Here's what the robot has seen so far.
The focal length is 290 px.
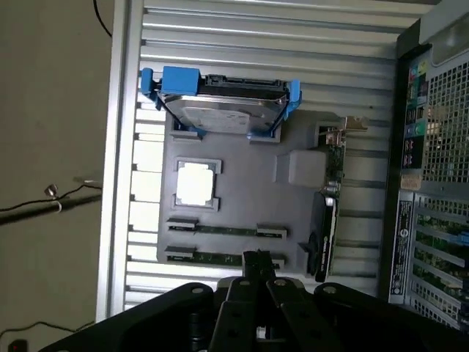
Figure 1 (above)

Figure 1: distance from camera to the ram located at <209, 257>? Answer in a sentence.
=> Looking through the camera, the ram located at <209, 257> is about 356 mm away.
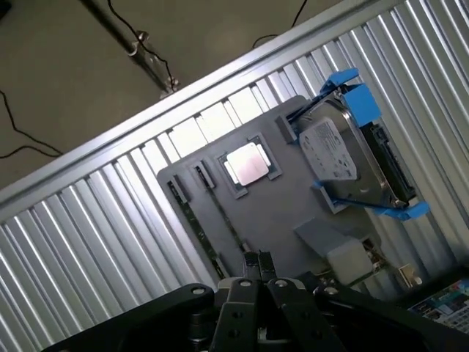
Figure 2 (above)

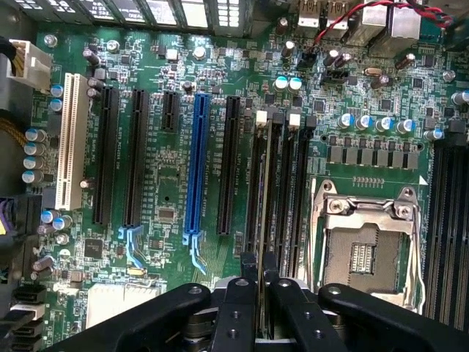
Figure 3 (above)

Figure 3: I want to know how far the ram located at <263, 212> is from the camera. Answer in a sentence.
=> In camera coordinates, the ram located at <263, 212> has a depth of 186 mm.
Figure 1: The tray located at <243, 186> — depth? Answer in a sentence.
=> The range from the camera to the tray located at <243, 186> is 361 mm.
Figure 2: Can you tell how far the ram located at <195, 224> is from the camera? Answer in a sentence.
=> Looking through the camera, the ram located at <195, 224> is about 341 mm away.
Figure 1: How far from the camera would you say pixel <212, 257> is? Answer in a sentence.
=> Pixel <212, 257> is at a depth of 360 mm.
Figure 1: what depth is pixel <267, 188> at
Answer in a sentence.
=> Seen from the camera, pixel <267, 188> lies at a depth of 361 mm.
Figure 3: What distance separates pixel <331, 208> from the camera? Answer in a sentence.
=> Relative to the camera, pixel <331, 208> sits at a depth of 188 mm.
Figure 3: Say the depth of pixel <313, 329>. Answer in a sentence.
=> The camera's distance to pixel <313, 329> comes out to 78 mm.
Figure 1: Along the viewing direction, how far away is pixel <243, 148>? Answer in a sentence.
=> Pixel <243, 148> has a depth from the camera of 360 mm.
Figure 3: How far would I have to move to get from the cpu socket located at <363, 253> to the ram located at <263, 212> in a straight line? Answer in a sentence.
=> The vector from the cpu socket located at <363, 253> to the ram located at <263, 212> has a length of 74 mm.
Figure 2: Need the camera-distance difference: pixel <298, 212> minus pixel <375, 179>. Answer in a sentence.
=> The extra depth of pixel <298, 212> over pixel <375, 179> is 139 mm.
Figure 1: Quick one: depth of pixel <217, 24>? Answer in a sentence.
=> Pixel <217, 24> lies at roughly 366 mm from the camera.
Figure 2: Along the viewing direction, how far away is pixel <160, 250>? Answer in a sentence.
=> Pixel <160, 250> has a depth from the camera of 361 mm.
